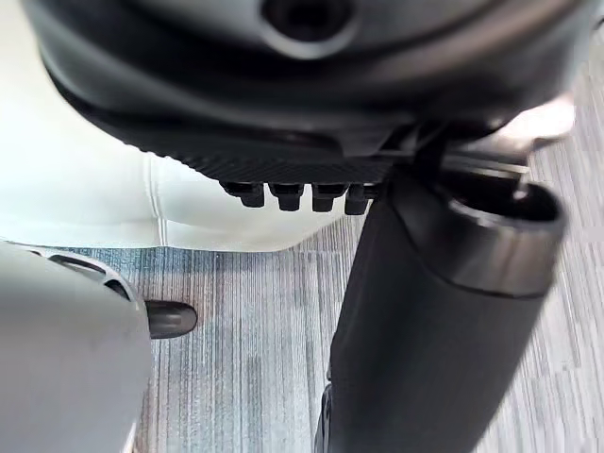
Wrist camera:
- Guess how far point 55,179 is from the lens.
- Around 24.2 cm.
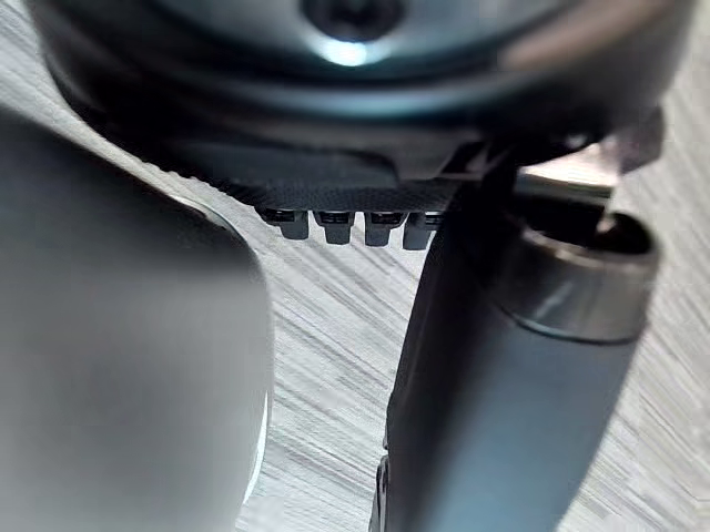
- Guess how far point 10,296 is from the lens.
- Around 7.3 cm.
